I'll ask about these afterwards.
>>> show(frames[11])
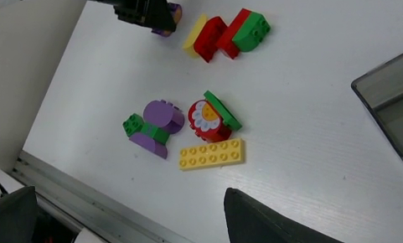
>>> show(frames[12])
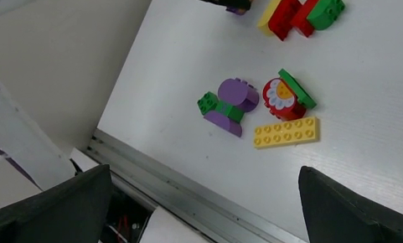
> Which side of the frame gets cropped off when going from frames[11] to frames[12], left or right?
right
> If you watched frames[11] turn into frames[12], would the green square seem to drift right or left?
right
